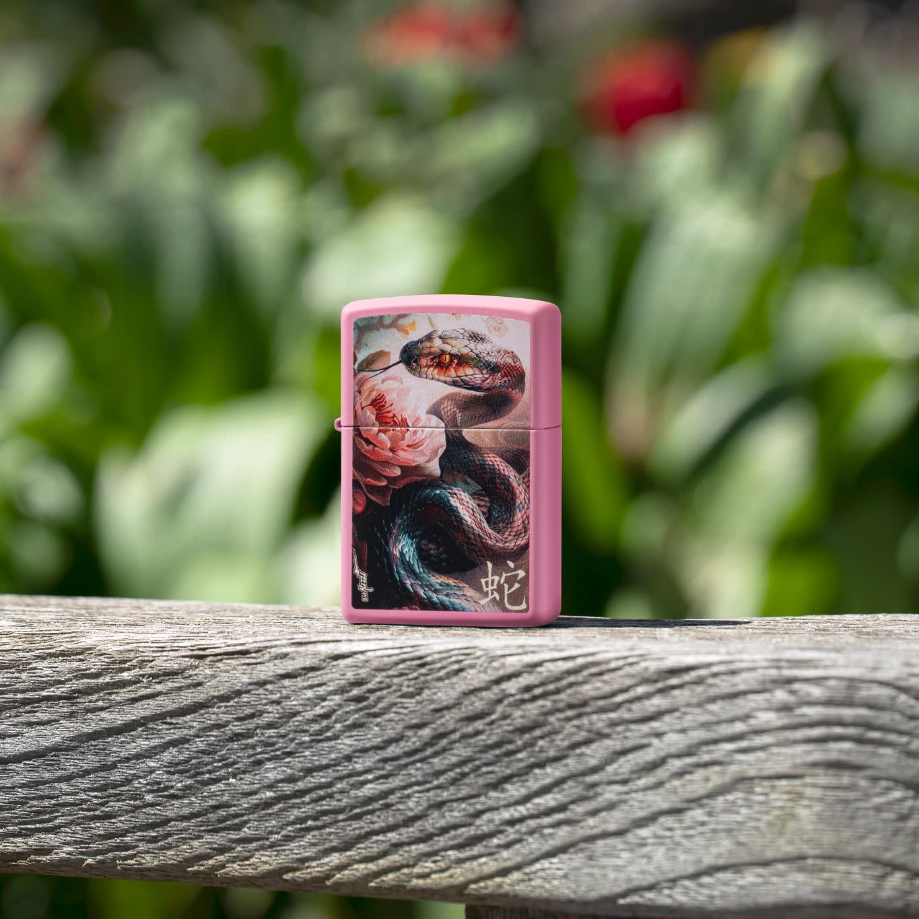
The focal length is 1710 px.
The estimated width of the lighter located at (451, 460) is 3.8 cm.
The longest side of the lighter located at (451, 460) is approximately 5.7 cm.
